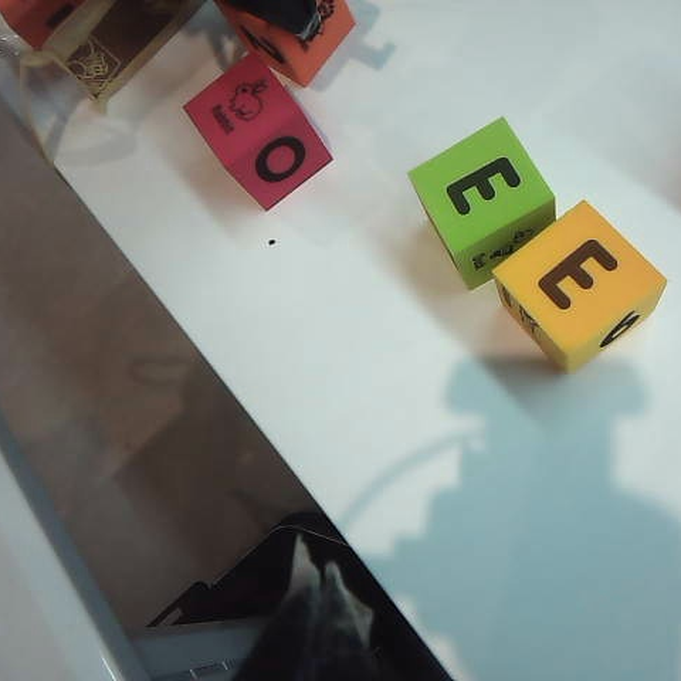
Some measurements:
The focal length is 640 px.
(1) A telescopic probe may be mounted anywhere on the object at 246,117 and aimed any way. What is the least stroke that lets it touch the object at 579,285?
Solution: Approx. 0.14 metres.
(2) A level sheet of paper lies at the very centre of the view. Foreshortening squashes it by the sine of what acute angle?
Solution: Approx. 65°.
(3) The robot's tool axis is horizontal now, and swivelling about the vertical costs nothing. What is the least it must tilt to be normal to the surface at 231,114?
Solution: Approx. 89°.
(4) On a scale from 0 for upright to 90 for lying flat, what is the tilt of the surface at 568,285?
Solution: Approx. 89°.
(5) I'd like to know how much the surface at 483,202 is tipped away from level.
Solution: Approx. 0°.
